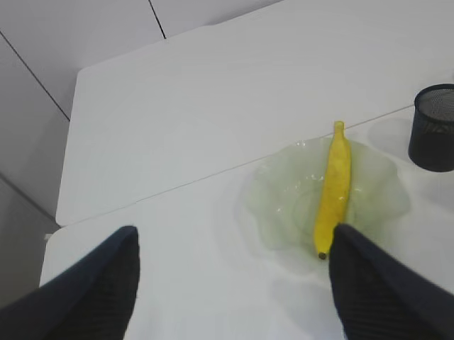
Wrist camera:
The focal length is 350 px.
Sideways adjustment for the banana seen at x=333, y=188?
right by 15.2cm

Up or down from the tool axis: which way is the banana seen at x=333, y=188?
down

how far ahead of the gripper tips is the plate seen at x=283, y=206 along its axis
about 38.8cm

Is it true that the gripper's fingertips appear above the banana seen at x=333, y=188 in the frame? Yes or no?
no

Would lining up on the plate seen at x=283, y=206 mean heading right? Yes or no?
yes

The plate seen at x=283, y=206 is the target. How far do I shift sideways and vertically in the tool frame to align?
right by 8.4cm, down by 19.7cm

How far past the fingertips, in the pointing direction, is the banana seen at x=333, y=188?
about 36.5cm

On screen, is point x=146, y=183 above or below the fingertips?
above

